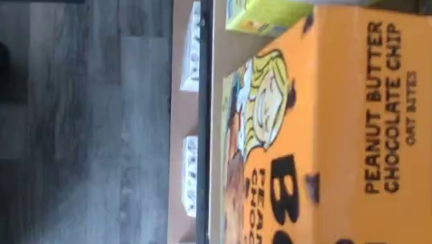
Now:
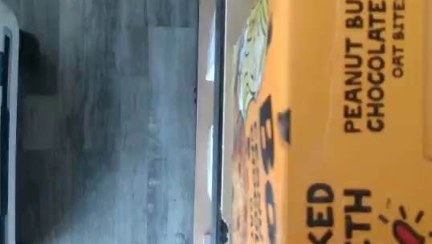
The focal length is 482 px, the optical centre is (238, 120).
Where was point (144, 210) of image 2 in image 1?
[117, 219]
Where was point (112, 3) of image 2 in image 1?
[84, 12]
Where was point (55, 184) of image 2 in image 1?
[25, 194]
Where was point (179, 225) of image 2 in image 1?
[152, 234]
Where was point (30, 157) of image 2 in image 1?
out of view
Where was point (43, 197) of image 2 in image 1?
[13, 208]
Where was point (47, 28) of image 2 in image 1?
[18, 36]
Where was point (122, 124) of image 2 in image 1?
[94, 133]
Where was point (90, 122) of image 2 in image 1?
[61, 131]
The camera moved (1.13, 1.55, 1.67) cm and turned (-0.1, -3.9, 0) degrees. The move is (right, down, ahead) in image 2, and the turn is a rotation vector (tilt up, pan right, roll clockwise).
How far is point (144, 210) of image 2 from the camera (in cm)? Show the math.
Same point in image 1: (117, 219)
Lens distortion: small
Corrected for the turn = (117, 219) rotated by (0.1, 3.9, 0) degrees = (151, 217)
Disparity in x = 151 - 144 = 7 px, too small to triangulate
Estimated depth ≈ 95.1 cm
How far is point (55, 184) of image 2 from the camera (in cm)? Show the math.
Same point in image 1: (25, 194)
Lens distortion: small
Corrected for the turn = (25, 194) rotated by (0.1, 3.9, 0) degrees = (63, 191)
Disparity in x = 63 - 55 = 8 px, too small to triangulate
Estimated depth ≈ 94.0 cm
